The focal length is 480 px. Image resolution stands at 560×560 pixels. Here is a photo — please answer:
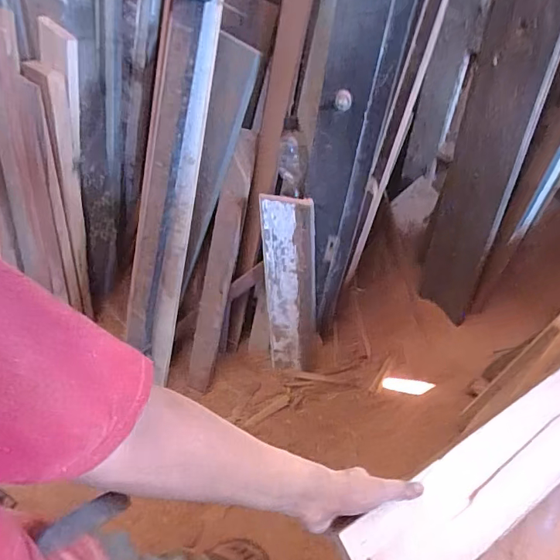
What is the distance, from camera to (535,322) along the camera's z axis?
4.576 feet

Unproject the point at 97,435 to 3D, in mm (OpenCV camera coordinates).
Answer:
(-110, 94, 291)

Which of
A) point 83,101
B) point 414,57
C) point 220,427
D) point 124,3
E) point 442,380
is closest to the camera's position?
point 220,427

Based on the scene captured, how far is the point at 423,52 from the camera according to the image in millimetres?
1039

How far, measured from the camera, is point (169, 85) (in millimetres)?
1131

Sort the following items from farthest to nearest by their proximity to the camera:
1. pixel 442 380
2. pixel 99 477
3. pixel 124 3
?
pixel 442 380, pixel 124 3, pixel 99 477

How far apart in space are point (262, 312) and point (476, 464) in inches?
35.07

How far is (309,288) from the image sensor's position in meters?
1.32

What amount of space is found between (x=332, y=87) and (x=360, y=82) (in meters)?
0.07

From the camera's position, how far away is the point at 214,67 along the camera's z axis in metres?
1.14

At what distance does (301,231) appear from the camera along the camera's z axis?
120.9 cm

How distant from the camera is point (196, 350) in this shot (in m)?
1.43

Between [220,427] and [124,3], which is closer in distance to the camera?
[220,427]

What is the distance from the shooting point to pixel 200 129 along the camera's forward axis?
3.916 ft

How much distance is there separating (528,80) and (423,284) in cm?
69.5

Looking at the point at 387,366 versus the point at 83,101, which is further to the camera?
the point at 387,366

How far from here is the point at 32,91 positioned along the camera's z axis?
122.0 centimetres

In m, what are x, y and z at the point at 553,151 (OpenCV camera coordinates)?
(0.608, -0.284, 1.048)

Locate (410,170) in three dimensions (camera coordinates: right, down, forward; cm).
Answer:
(44.5, -37.4, 162.1)

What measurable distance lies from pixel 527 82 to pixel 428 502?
3.002ft

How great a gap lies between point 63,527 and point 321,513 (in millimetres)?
245

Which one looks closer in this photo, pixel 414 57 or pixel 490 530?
pixel 490 530

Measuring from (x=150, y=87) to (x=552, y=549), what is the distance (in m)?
1.49
